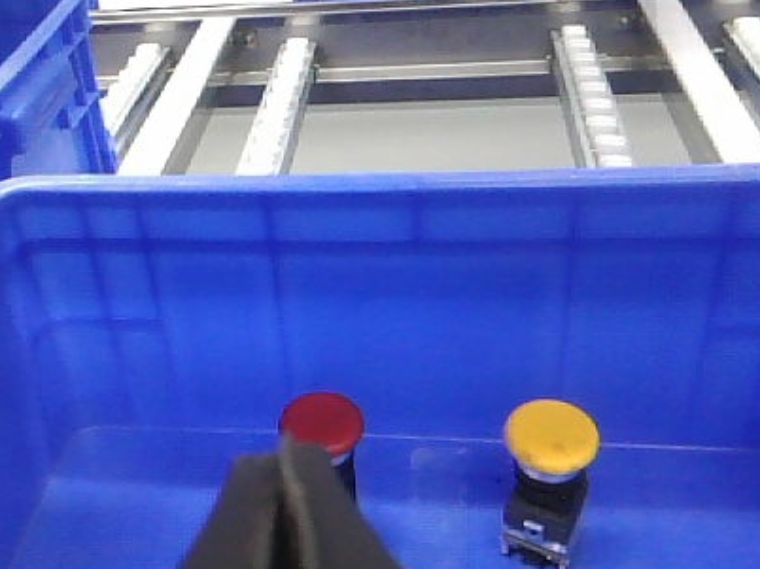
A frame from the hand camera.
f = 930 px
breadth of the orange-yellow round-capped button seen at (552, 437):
4 centimetres
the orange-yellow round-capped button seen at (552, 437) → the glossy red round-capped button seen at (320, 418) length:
10 centimetres
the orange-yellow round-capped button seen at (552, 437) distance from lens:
40 centimetres
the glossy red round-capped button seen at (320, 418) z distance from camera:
43 centimetres
